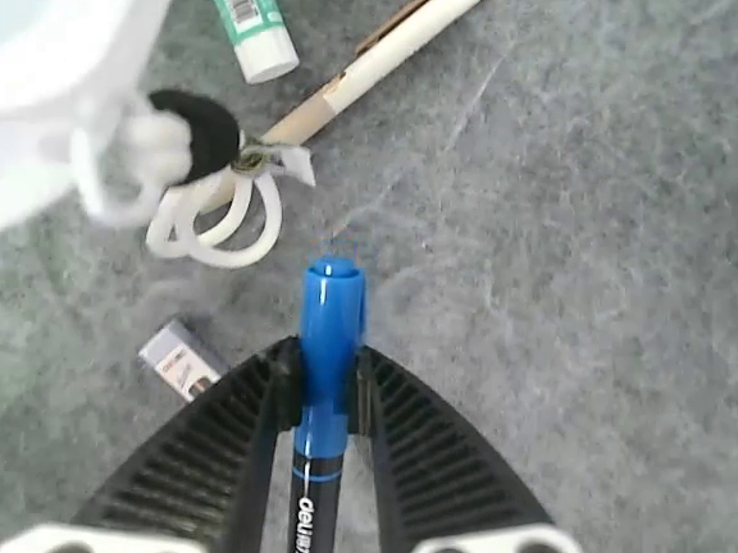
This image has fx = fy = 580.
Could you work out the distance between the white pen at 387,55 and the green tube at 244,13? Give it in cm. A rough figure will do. 5
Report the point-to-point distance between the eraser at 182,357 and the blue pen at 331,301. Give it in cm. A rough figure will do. 12
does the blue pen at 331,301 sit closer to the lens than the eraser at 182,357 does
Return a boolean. True
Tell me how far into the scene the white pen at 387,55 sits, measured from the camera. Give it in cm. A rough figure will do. 20
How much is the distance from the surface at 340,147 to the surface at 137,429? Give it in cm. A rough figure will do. 15
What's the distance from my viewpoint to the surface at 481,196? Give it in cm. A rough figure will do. 22
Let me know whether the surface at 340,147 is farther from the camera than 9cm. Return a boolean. True
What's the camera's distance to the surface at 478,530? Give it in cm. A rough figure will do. 8
